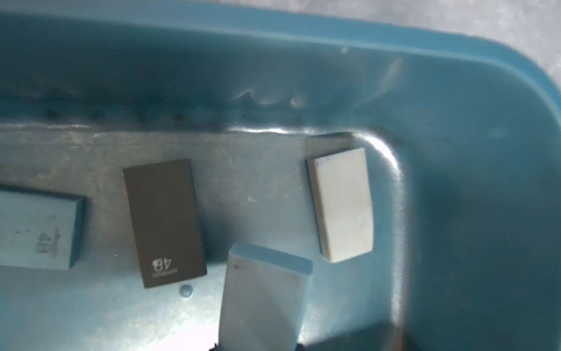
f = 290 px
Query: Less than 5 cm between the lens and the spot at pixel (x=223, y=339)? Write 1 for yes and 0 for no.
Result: 0
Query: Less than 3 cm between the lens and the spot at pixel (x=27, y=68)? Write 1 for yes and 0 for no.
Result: 0
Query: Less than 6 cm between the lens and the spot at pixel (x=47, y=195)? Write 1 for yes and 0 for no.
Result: 0
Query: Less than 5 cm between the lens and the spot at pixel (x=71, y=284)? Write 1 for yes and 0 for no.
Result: 0
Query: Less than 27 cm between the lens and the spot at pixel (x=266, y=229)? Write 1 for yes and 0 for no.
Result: 1
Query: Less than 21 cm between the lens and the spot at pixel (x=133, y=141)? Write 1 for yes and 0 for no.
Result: 1
